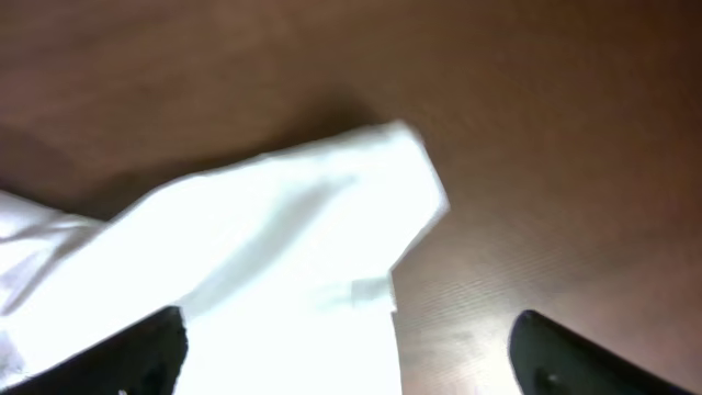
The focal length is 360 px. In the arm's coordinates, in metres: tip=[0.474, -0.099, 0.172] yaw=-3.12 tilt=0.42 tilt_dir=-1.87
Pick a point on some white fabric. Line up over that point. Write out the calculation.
White fabric: pixel (269, 240)
Going straight down, the gripper lands at: (316, 237)
Offset right in the image: about -0.034 m
Offset up in the image: about -0.003 m
Image right, in the arm's axes = (cos(yaw), sin(yaw)) = (cos(-3.12), sin(-3.12)) = (-1.000, -0.022)
Image up, in the arm's axes = (-sin(yaw), cos(yaw)) = (0.022, -1.000)
Move = offset right * image right + offset up * image up = -0.034 * (-1.000, -0.022) + (-0.003) * (0.022, -1.000) = (0.034, 0.004) m
New position = tip + move = (0.474, -0.099) + (0.034, 0.004) = (0.508, -0.095) m
Length of the move = sqrt(0.034^2 + 0.004^2) = 0.034 m
Lined up before the move (within 0.02 m)? 0.034 >= 0.02, so no
